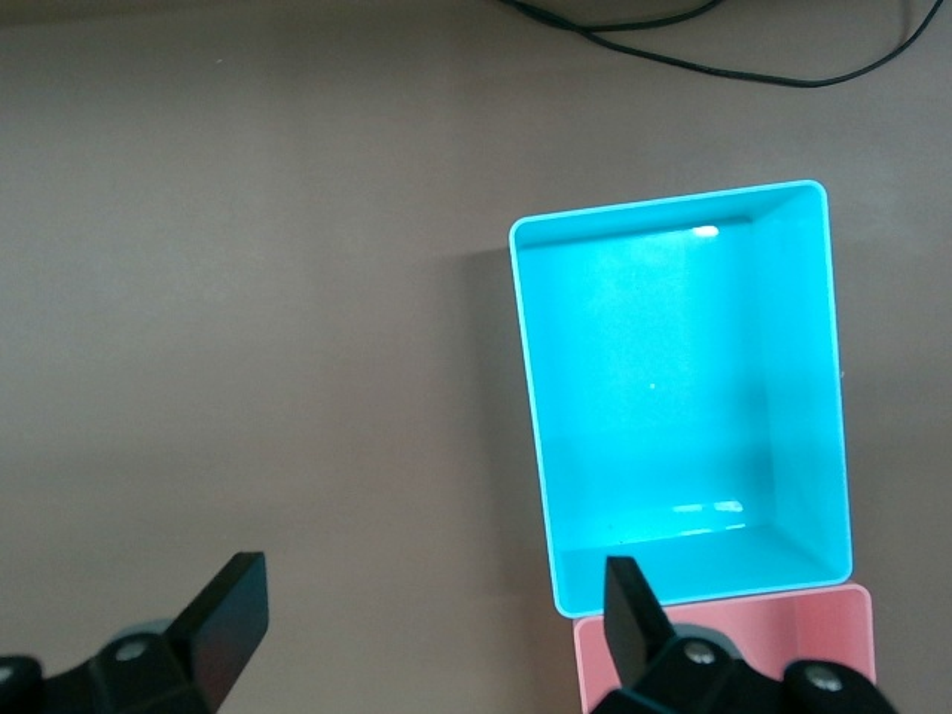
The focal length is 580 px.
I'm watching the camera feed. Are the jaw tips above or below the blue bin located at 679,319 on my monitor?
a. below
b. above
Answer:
a
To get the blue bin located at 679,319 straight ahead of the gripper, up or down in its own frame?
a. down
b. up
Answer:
b
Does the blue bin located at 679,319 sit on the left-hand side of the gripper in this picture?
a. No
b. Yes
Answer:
a
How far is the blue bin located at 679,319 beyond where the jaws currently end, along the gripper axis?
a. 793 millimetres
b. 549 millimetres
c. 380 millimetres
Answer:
c
